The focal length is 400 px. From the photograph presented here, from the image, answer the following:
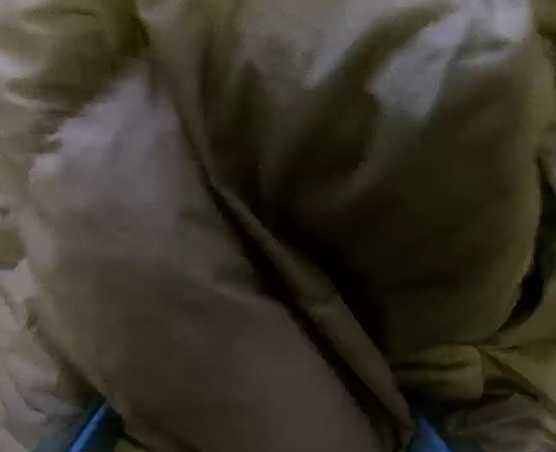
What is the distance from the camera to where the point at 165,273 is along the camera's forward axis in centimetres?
7.4

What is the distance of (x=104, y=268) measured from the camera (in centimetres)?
7.3

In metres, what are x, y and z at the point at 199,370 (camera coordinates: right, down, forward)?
(-0.016, 0.030, 0.077)

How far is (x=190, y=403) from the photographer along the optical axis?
0.254 ft

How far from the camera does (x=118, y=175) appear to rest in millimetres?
75

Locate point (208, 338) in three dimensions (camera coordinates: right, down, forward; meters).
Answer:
(-0.014, 0.023, 0.077)

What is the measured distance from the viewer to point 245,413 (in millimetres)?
77

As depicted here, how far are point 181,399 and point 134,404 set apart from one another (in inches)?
0.46

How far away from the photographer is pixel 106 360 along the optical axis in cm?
7.7

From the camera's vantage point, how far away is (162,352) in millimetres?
77

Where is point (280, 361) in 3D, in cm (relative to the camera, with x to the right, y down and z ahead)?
(0.1, 2.8, 8.0)

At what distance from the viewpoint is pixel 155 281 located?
74 mm

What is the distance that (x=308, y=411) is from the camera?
80 mm
